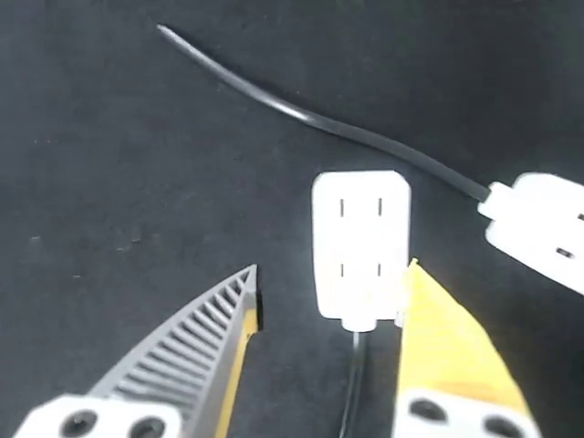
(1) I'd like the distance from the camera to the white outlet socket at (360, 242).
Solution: 13.2 cm.
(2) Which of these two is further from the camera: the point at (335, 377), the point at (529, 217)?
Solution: The point at (335, 377).
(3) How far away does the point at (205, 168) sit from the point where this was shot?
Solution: 16.0 cm.
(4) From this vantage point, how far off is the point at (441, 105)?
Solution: 14.5 cm.
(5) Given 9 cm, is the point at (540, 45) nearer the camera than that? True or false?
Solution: False.
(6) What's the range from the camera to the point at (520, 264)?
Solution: 14.9 cm.
